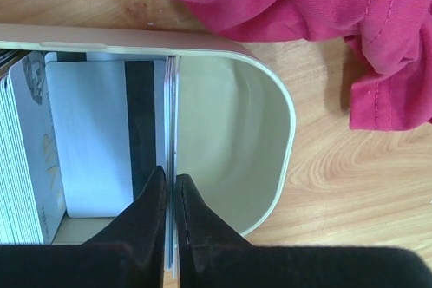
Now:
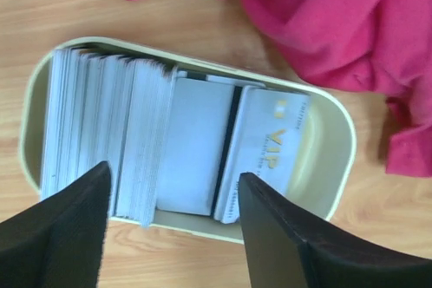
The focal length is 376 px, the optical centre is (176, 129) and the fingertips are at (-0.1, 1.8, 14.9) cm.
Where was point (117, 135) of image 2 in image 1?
out of view
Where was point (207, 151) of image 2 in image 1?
[113, 145]
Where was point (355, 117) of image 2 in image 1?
[304, 65]
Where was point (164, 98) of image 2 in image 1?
[7, 108]
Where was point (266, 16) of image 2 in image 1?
out of view
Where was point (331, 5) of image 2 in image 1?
out of view
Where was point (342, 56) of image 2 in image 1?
[251, 3]
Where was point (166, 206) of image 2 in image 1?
[81, 213]
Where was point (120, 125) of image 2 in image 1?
out of view
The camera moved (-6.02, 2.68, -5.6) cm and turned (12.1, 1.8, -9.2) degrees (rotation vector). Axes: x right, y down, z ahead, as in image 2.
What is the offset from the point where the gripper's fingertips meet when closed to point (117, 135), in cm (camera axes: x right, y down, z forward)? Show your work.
In image 1: out of view, so can't triangulate
Depth by eye ≈ 19.3 cm
Right of the camera = (x − centre x) × depth ÷ focal length = (117 − 176) × 19.3 ÷ 376 = -3.0 cm
Down from the camera = (y − centre y) × depth ÷ focal length = (135 − 129) × 19.3 ÷ 376 = 0.3 cm
Offset = (right, down, depth) − fingertips = (-3.0, 0.3, 19.3) − (-0.1, 1.8, 14.9) = (-2.9, -1.5, 4.4) cm
Between the fingers? no
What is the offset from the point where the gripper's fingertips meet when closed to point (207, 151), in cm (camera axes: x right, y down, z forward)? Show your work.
In image 1: (113, 145)
Lens distortion: small
Without the rotation = (113, 145) rotated by (-12.1, -1.8, 9.2) degrees = (90, 215)
Parallax in x = 90 − 207 = -117 px
Pixels from centre = 90 − 176 = -86 px
Depth = (focal length × move right − pixels from centre × move ahead) ÷ parallax = (376 × (-6.02) − (-86) × (-5.6)) ÷ (-117) = (-2263.52 − 481.6) ÷ (-117) = -2745.12 ÷ (-117) = 23.5 cm
Right of the camera = (x − centre x) × depth ÷ focal length = (207 − 176) × 23.5 ÷ 376 = 1.9 cm
Down from the camera = (y − centre y) × depth ÷ focal length = (151 − 129) × 23.5 ÷ 376 = 1.4 cm
Offset = (right, down, depth) − fingertips = (1.9, 1.4, 23.5) − (-0.1, 1.8, 14.9) = (2.0, -0.4, 8.6) cm
Between the fingers? no
